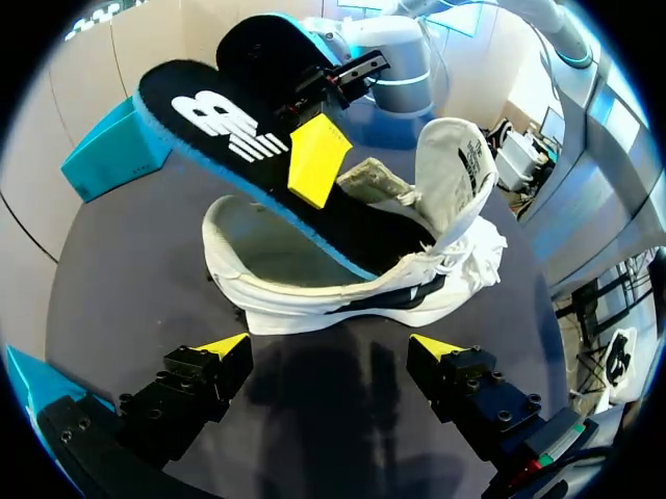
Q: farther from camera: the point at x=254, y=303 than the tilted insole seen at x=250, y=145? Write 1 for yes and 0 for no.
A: 1
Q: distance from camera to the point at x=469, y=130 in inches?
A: 3.2 inches
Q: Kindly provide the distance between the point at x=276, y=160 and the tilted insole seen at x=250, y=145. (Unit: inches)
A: 0.5 inches
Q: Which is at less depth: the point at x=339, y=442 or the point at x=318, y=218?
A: the point at x=318, y=218
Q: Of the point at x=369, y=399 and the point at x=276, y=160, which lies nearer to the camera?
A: the point at x=276, y=160
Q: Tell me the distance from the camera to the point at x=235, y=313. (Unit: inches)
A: 7.8 inches
